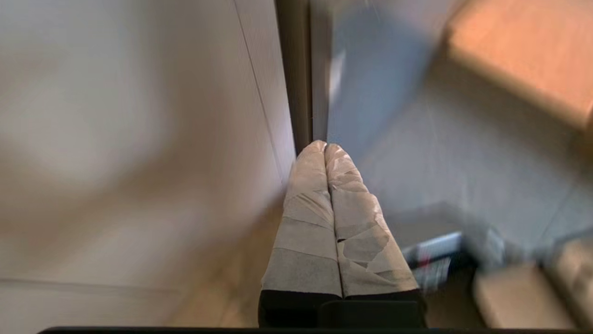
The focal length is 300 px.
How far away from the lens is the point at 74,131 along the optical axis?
0.34m

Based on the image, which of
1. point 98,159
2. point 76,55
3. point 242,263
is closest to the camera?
point 76,55

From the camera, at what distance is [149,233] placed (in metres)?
0.58

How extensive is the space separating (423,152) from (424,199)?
0.653 feet

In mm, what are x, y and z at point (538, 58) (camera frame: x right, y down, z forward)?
(1113, -500, 1404)

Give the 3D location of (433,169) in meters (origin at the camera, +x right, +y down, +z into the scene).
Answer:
(0.540, 0.009, 1.203)

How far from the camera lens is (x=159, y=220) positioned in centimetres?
58.2

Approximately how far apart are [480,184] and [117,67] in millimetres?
1244

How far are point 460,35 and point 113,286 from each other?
66.43 inches

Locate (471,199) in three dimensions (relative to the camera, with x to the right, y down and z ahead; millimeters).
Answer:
(661, 122, 1146)

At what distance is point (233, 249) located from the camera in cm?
104.3

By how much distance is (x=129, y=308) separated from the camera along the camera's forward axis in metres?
0.72

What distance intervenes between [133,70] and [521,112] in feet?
4.88

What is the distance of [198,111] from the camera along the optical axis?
1.569 feet

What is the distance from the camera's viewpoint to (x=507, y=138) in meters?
1.24

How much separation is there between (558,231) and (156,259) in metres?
1.32

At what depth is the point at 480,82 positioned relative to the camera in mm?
1361

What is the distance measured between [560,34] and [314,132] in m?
1.49

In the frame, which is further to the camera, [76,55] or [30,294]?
[30,294]

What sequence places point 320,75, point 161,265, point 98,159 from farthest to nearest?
point 161,265 > point 320,75 > point 98,159

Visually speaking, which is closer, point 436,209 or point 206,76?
point 206,76

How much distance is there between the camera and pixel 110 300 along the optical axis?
0.63 m

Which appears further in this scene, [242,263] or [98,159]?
[242,263]
